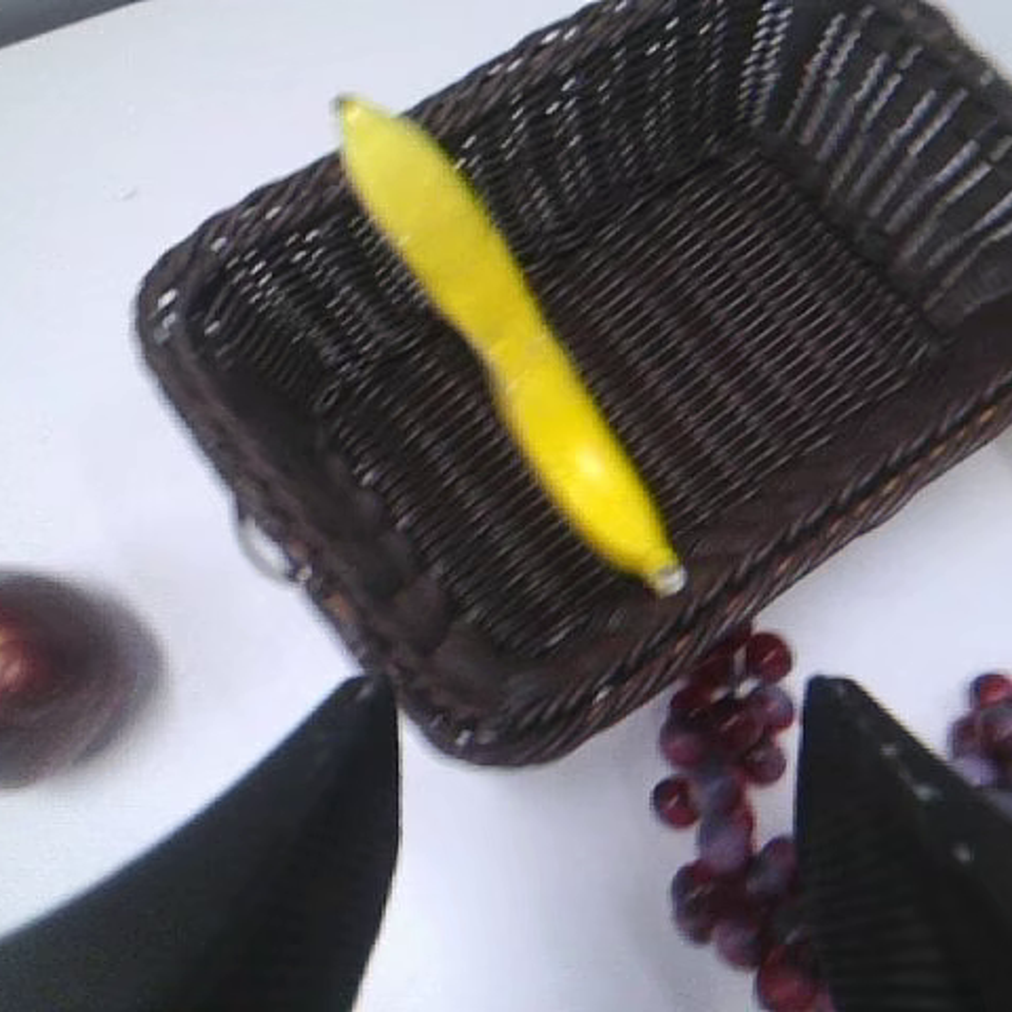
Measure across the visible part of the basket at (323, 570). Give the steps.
Physical size ~ 28.2 cm
Opposite edges: (291, 563), (971, 46)
Size in the image = sqrt((971 - 291)**2 + (563 - 46)**2) = 854 px
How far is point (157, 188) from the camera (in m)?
0.424
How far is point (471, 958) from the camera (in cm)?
36.1
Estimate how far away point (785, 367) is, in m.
0.405
